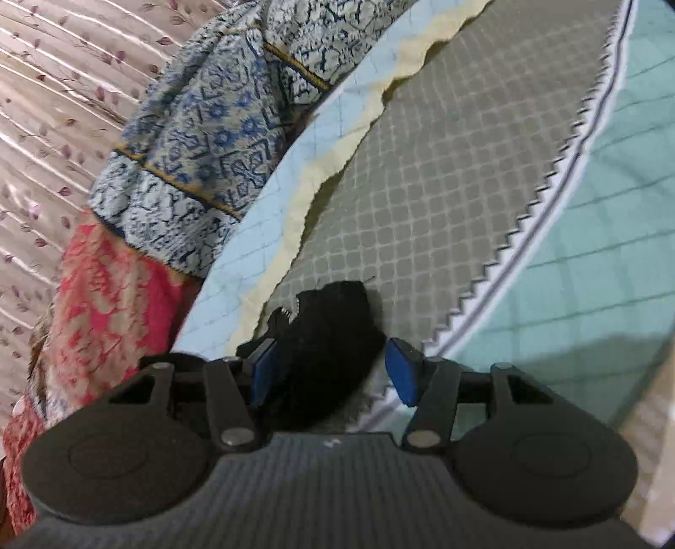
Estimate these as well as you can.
Depth comparison between the surface at (x=419, y=25) and the surface at (x=466, y=441): which is farther? Reply in plain English.

The more distant is the surface at (x=419, y=25).

Depth comparison between the surface at (x=90, y=203) and the surface at (x=489, y=314): which is farther? Reply in plain English.

The more distant is the surface at (x=90, y=203).

Depth comparison between the surface at (x=431, y=246) and the surface at (x=366, y=230): which is farther? Reply in plain English.

The more distant is the surface at (x=366, y=230).

